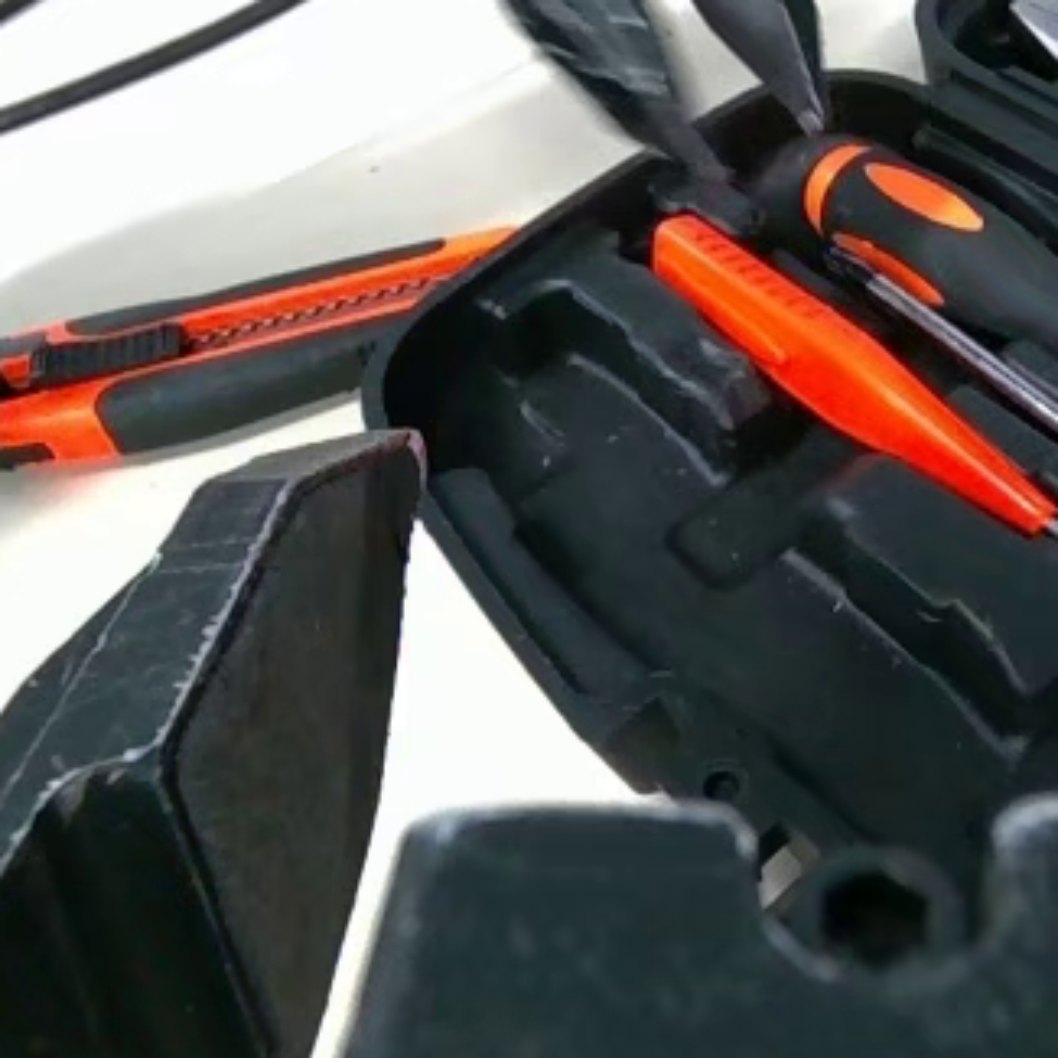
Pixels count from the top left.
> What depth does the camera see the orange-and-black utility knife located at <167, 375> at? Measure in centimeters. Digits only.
27.1
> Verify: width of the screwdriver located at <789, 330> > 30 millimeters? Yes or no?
No.
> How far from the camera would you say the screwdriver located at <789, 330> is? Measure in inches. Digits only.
9.4
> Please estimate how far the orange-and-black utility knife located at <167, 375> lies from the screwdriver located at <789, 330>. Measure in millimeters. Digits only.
132
